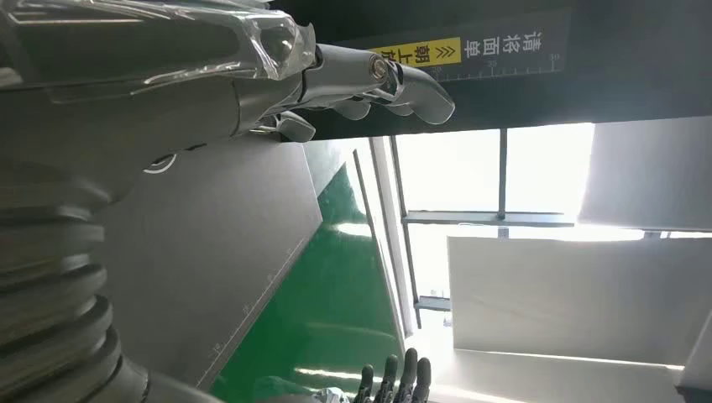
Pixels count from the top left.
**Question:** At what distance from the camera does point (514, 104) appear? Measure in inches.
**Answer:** 12.7 inches.

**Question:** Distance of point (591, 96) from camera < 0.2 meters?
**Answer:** No

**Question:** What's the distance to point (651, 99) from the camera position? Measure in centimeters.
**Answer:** It's 29.3 centimeters away.

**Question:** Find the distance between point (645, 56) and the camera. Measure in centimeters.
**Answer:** Estimated at 28.0 centimeters.

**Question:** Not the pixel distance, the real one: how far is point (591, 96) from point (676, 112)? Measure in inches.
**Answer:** Around 2.6 inches, point to point.

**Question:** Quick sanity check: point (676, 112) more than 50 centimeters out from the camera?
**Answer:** No

